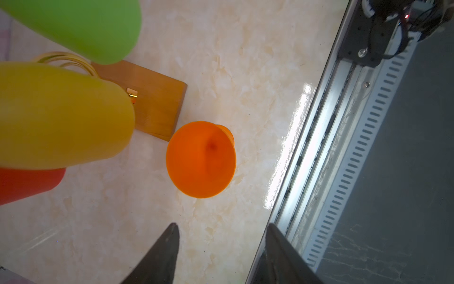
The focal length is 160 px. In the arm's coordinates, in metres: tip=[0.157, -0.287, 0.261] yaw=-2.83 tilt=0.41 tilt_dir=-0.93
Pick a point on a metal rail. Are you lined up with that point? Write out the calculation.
Metal rail: at (319, 172)
Where the gripper would land: (229, 183)
Offset right in the image: about 0.174 m
Offset up in the image: about -0.027 m (measured in the arm's xy plane; from this camera angle, the point appears above the landing spot)
Image right, in the arm's axes = (cos(yaw), sin(yaw)) = (cos(-2.83), sin(-2.83)) = (-0.952, -0.307)
Image up, in the arm's axes = (-sin(yaw), cos(yaw)) = (0.307, -0.952)
Move = offset right * image right + offset up * image up = 0.174 * (-0.952, -0.307) + (-0.027) * (0.307, -0.952) = (-0.174, -0.028) m
New position = tip + move = (0.157, -0.287) + (-0.174, -0.028) = (-0.017, -0.315) m
Length of the move = sqrt((-0.174)^2 + (-0.028)^2) = 0.176 m
Lined up (within 0.02 m)? 0.176 >= 0.02, so no
